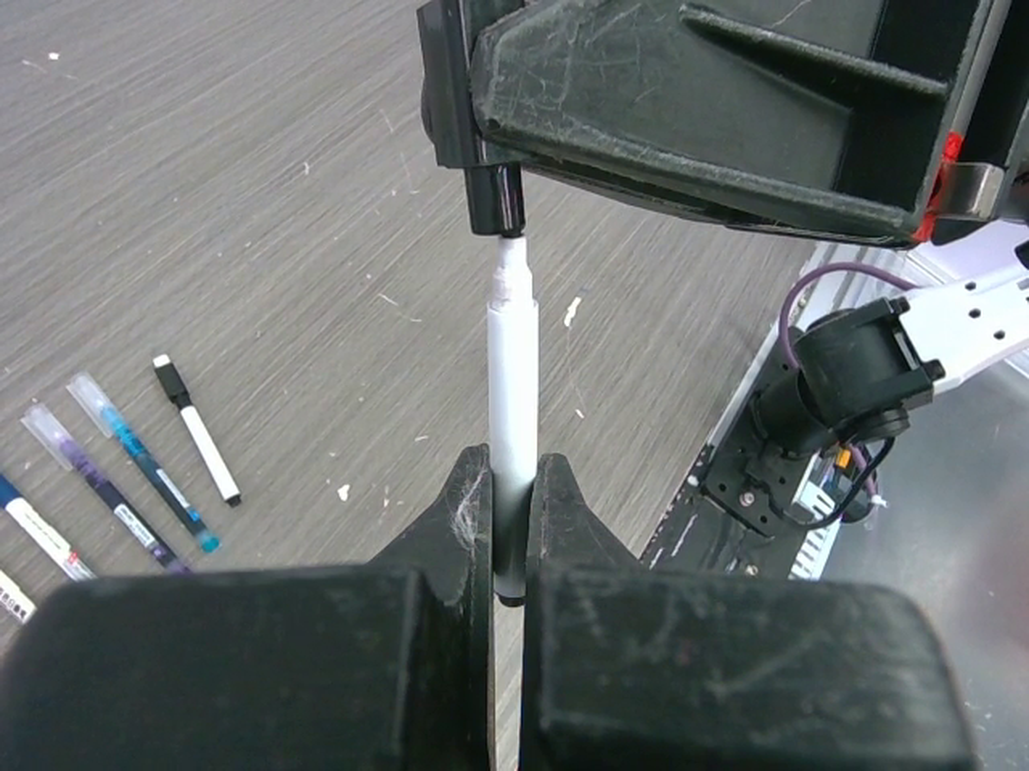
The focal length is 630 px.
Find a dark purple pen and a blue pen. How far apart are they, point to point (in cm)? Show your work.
Dark purple pen: pixel (40, 421), depth ~ 37.6 cm
Blue pen: pixel (84, 386), depth ~ 39.2 cm
Offset in the image plane ~ 2.6 cm
Depth offset = 39.2 - 37.6 = 1.6 cm
Total distance = sqrt(offset in the image plane**2 + depth offset**2) = sqrt(2.6**2 + 1.6**2) = 3.1 cm
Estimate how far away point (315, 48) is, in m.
0.567
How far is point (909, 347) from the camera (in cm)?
39.3
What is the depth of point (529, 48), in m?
0.082
